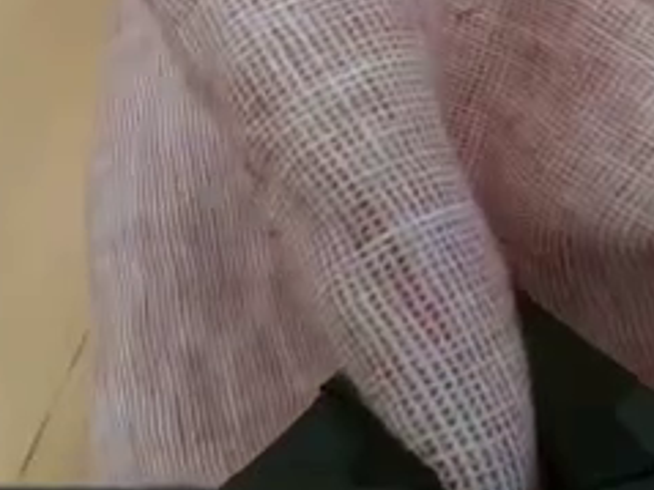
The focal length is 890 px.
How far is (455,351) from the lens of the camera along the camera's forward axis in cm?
7.2

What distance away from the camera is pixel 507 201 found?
0.340ft

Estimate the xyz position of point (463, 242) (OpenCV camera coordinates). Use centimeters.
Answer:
(1.2, 0.0, 7.7)

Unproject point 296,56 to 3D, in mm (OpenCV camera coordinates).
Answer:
(-3, -17, 78)

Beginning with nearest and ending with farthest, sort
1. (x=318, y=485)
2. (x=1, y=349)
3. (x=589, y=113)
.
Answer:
1. (x=318, y=485)
2. (x=589, y=113)
3. (x=1, y=349)

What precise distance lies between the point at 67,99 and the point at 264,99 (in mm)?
132

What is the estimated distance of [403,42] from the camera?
0.265 ft

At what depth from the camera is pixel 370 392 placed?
0.072 metres

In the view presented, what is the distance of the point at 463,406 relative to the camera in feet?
0.234

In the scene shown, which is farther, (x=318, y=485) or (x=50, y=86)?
(x=50, y=86)

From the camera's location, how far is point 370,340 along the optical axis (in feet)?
0.241

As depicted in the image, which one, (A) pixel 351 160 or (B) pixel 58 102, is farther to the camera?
(B) pixel 58 102

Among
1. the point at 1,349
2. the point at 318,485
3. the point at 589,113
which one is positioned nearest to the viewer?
the point at 318,485

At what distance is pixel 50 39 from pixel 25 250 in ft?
0.157

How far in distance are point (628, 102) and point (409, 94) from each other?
3.1 centimetres

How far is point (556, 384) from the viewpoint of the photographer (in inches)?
2.96

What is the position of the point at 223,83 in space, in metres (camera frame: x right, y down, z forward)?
(-0.009, -0.015, 0.080)

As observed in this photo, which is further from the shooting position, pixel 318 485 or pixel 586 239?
pixel 586 239

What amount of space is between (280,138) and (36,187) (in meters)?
0.132

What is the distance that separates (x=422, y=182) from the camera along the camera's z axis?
7.7cm

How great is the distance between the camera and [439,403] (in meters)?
0.071

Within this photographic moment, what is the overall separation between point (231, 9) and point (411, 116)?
0.062 ft
